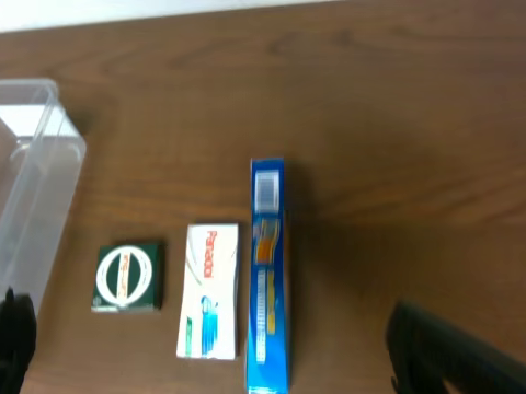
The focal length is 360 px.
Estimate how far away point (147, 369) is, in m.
0.326
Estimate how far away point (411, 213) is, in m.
0.355
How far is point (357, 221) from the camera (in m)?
0.359
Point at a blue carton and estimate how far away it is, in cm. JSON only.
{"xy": [269, 323], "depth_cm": 23.2}
